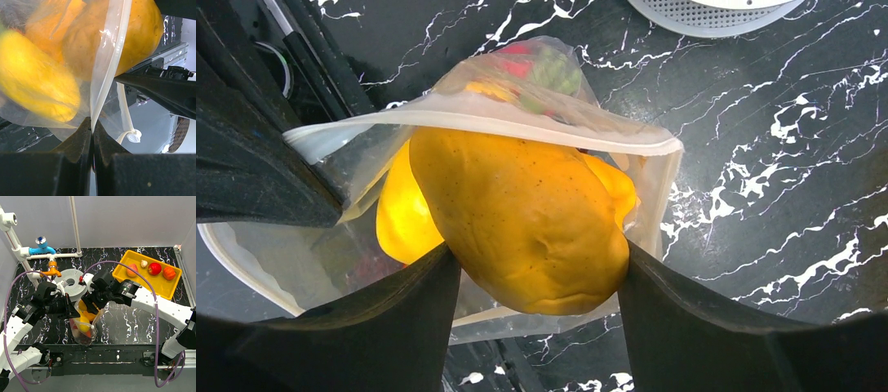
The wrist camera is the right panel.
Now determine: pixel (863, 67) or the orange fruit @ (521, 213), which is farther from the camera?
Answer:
pixel (863, 67)
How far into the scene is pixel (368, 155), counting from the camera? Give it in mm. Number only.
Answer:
119
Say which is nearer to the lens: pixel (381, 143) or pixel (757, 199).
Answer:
pixel (381, 143)
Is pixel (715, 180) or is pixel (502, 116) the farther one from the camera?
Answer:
pixel (715, 180)
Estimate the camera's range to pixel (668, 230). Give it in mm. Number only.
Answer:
331
